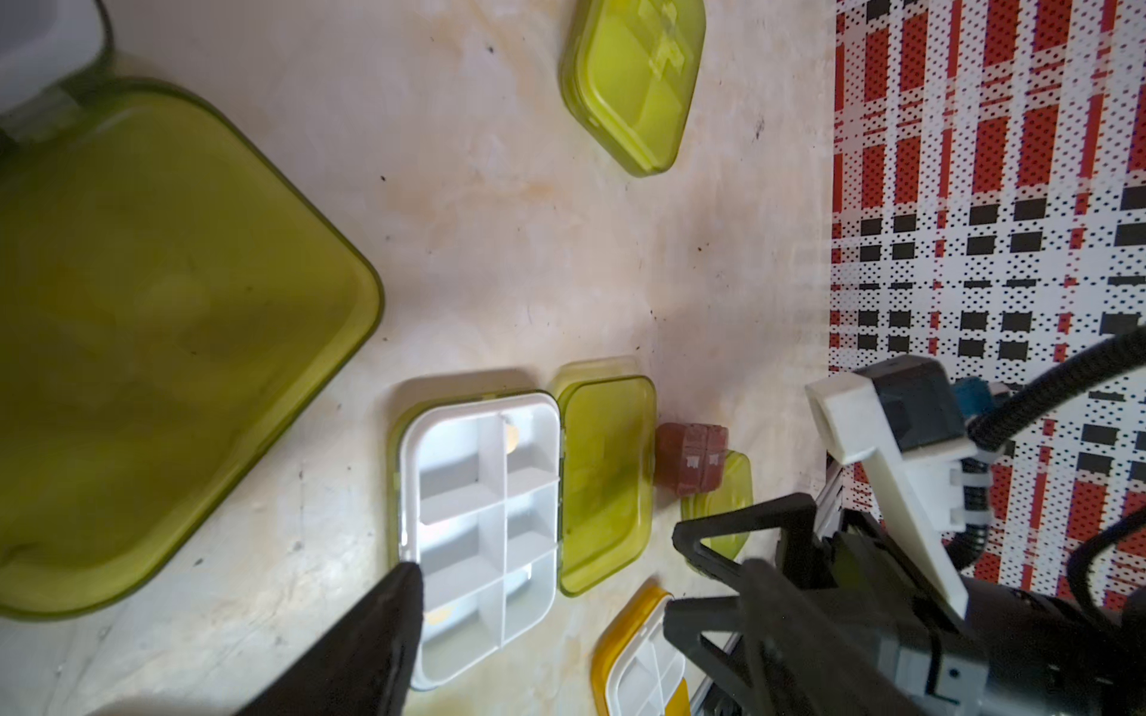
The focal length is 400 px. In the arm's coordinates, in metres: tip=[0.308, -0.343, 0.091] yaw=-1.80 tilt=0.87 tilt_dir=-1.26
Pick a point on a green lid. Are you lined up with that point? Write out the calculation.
Green lid: at (606, 409)
Going straight down, the gripper lands at: (446, 500)
Error right in the picture ≈ 0.089 m
Error up in the picture ≈ 0.018 m
Picture right, in the arm's axes = (cos(yaw), sin(yaw)) = (cos(-1.80), sin(-1.80)) = (-0.227, -0.974)
Picture up, in the arm's axes = (-sin(yaw), cos(yaw)) = (0.974, -0.227)
Move = error right × picture right + error up × picture up = 0.089 × (-0.227, -0.974) + 0.018 × (0.974, -0.227) = (-0.003, -0.091) m
New position = tip + move = (0.308, -0.343) + (-0.003, -0.091) = (0.305, -0.434) m
Distance to move = √((-0.003)² + (-0.091)²) = 0.091 m
Lined up (within 0.02 m)? 0.091 ≥ 0.02, so no
